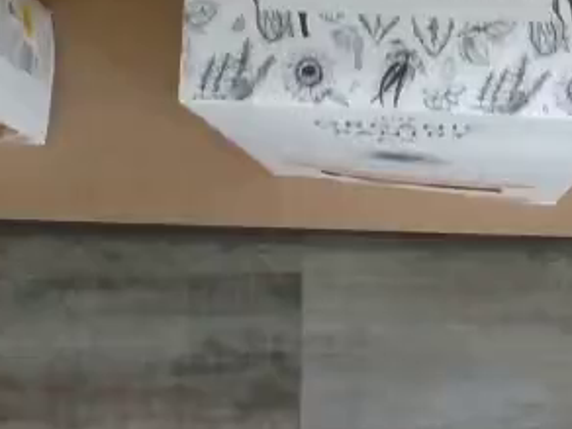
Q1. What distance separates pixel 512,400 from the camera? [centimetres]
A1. Approximately 55 centimeters.

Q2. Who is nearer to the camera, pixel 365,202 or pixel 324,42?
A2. Pixel 324,42.

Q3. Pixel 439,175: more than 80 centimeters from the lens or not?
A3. No.

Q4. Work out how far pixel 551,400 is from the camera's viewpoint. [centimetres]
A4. Approximately 55 centimeters.

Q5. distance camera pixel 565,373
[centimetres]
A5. Approximately 55 centimeters.

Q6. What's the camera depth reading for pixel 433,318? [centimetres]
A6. Approximately 56 centimeters.

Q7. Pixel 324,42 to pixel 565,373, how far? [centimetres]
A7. Approximately 29 centimeters.

